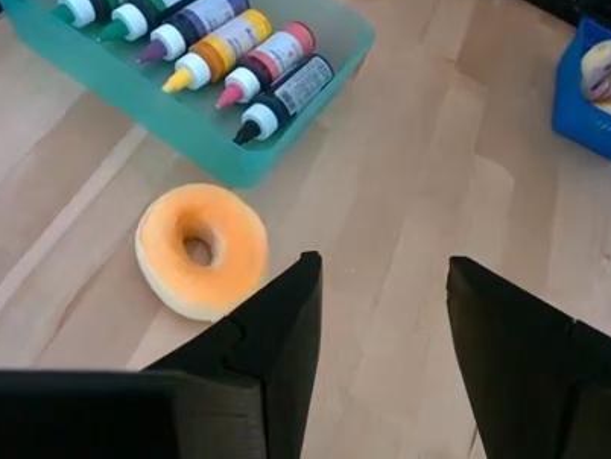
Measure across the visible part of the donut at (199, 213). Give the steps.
Real span ~ 8.2 cm
Edge pixels: (152, 287), (252, 210)
Span in pixels = sqrt((252 - 152)**2 + (287 - 210)**2) = 126 px
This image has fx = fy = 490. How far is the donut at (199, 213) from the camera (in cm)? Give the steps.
Depth = focal length * real span / span in pixels = 490 * 8.2 / 126 = 31.9 cm
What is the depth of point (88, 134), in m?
0.376
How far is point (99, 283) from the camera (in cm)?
32.6
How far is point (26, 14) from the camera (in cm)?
35.8
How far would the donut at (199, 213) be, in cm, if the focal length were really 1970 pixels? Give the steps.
Depth = focal length * real span / span in pixels = 1970 * 8.2 / 126 = 128.2 cm
